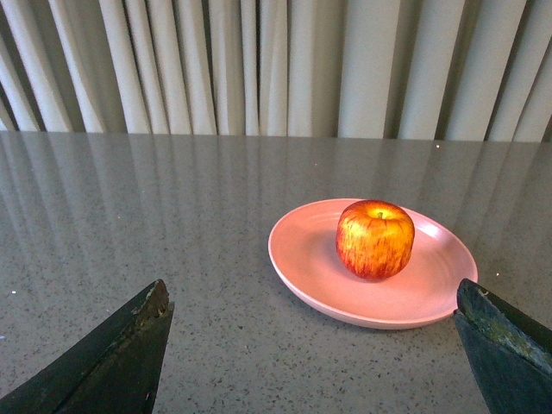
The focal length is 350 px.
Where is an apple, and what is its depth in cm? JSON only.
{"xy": [375, 239], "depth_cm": 29.0}
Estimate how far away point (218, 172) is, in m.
0.563
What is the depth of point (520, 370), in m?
0.075
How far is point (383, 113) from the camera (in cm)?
70.0
